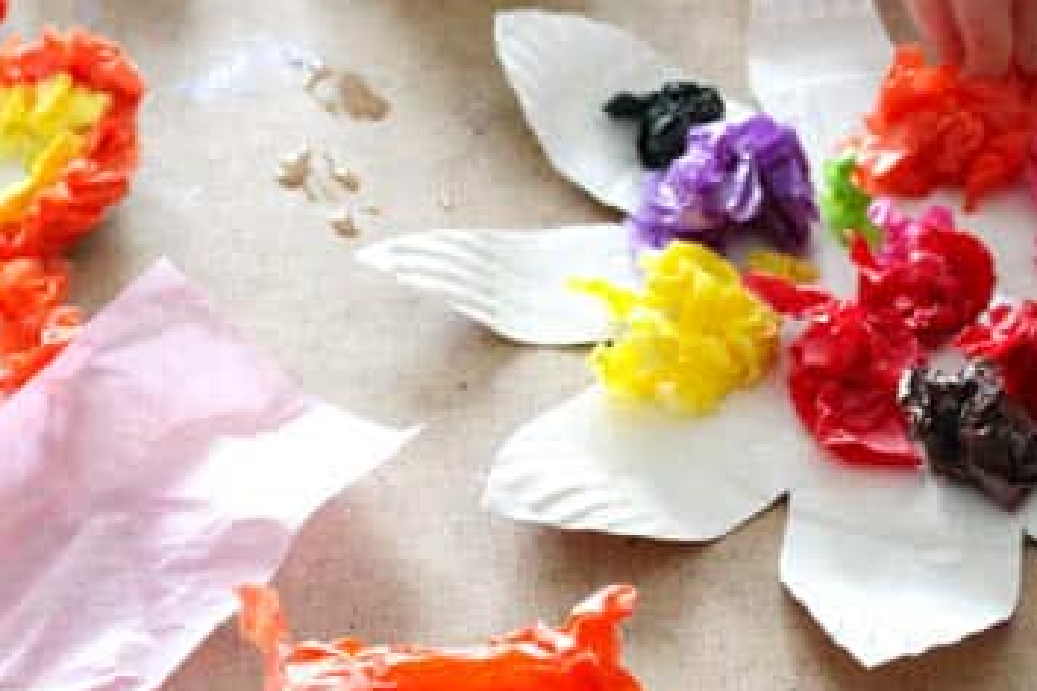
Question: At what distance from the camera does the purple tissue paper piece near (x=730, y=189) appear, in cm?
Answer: ~99.1 centimeters

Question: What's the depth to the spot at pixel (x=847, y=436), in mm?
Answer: ~954 millimeters

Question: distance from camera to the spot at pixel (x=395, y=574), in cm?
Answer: ~93.6 centimeters

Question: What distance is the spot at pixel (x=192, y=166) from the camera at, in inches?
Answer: ~40.0 inches

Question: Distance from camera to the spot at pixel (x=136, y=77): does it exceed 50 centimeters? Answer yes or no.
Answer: yes

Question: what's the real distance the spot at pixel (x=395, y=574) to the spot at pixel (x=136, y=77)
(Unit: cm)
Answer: ~15.1 centimeters

